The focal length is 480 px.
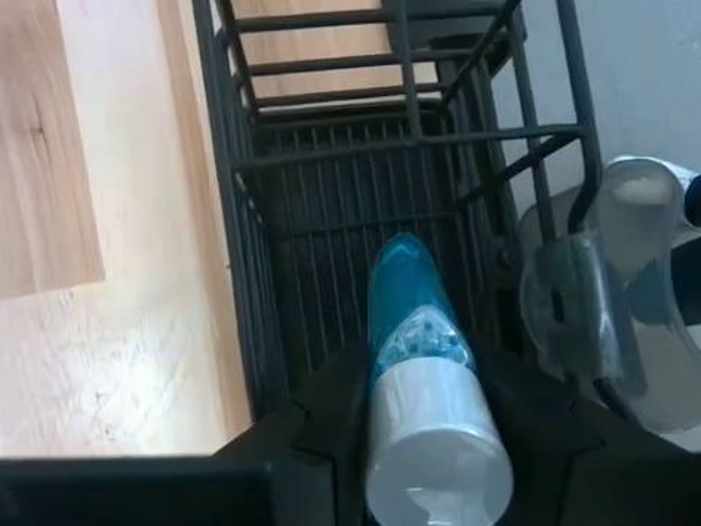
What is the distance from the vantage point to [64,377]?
17.5cm

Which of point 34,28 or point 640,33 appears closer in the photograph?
point 34,28

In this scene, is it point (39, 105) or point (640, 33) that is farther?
point (640, 33)

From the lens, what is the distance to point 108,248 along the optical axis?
0.18 meters

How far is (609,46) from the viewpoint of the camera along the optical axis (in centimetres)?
108.2

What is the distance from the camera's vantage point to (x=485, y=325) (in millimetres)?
179

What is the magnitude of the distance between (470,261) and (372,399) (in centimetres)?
11.3

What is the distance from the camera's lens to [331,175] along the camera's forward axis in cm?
18.6

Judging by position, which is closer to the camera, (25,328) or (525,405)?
(525,405)

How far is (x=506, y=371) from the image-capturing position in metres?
0.08

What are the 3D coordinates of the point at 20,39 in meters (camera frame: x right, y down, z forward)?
(-0.122, -0.083, 0.183)

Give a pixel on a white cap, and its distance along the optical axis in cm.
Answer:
(437, 448), 7.0 cm

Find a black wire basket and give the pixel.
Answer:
(347, 190)

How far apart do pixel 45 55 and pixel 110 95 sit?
0.089 ft

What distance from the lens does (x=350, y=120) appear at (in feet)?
0.62

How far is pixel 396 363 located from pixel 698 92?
4.487 feet

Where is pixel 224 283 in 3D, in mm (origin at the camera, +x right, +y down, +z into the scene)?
(-47, 8, 182)

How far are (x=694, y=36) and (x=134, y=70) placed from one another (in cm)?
137.5

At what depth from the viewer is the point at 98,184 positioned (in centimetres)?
18.2
